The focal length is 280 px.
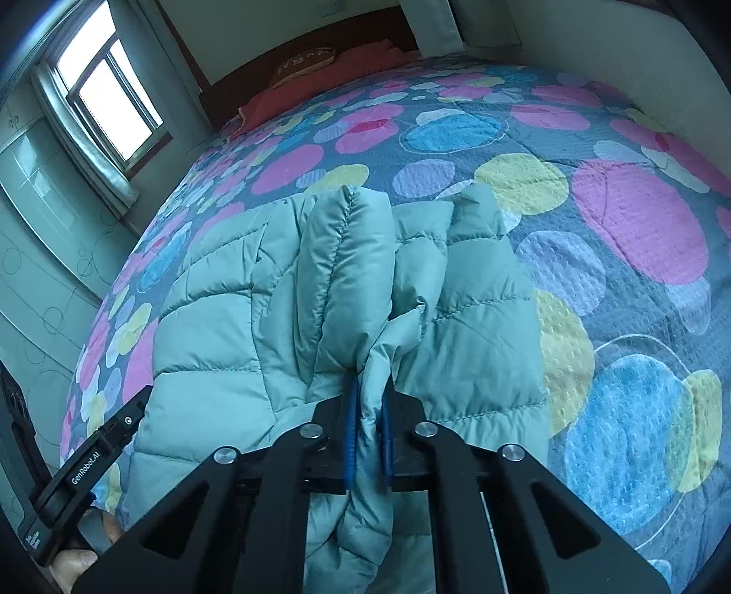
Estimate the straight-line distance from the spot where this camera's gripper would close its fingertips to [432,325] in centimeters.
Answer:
4.0

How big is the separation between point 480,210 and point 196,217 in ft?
2.000

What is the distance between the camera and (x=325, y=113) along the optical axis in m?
0.639

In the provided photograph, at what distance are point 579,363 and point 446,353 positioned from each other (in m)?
0.095

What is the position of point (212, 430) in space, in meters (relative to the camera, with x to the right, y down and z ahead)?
(-0.075, 0.059, 0.108)

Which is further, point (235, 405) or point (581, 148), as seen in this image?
point (581, 148)

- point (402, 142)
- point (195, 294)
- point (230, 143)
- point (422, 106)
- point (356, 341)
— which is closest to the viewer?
point (356, 341)

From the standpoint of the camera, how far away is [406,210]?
0.163 metres

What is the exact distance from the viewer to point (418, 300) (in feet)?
0.421

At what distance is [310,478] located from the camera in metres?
0.062

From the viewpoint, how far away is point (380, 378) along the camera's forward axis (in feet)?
0.339

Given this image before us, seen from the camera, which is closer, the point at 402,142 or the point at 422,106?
the point at 402,142

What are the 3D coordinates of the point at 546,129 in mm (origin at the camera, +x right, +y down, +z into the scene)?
(240, -243, 269)

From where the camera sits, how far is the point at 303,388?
0.429ft

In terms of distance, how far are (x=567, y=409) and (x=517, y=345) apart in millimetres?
68

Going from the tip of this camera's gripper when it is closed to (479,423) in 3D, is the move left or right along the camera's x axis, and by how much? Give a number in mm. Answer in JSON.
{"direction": "right", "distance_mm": 43}

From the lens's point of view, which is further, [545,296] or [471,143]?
[471,143]

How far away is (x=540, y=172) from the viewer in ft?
0.743

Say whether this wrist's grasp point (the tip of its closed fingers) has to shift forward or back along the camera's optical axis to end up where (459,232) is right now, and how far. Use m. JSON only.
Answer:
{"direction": "forward", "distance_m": 0.026}

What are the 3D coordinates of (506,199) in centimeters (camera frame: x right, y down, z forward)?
(12.6, -9.9, 22.4)

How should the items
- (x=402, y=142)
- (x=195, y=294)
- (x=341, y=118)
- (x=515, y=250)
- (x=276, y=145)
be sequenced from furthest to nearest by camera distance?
(x=276, y=145) > (x=341, y=118) > (x=402, y=142) > (x=515, y=250) > (x=195, y=294)

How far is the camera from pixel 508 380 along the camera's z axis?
4.05 inches

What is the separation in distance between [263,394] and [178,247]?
49.4 centimetres

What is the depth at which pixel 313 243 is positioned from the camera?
138 mm

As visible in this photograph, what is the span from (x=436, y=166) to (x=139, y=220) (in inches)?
106.41

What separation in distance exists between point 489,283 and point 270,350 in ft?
0.381

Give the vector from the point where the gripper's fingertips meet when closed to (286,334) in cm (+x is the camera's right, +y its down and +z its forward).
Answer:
(-4.4, -2.3, 1.0)
